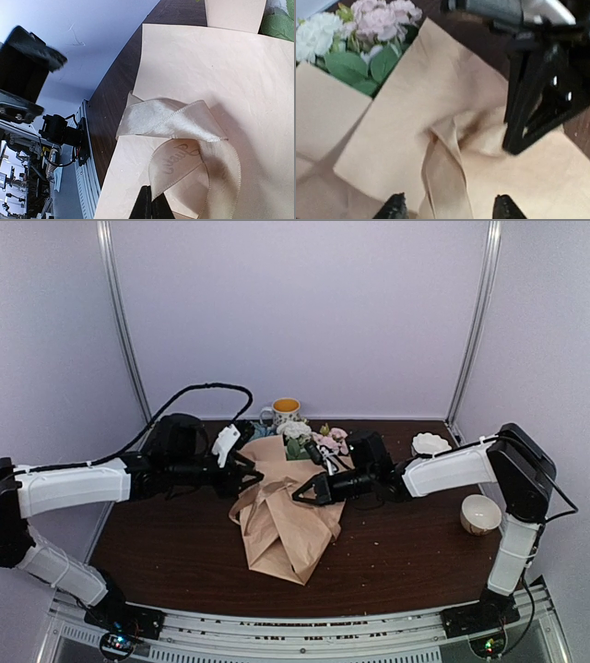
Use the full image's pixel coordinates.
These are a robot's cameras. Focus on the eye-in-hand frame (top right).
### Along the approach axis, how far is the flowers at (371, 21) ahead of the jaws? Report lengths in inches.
10.7 in

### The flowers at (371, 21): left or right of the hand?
left

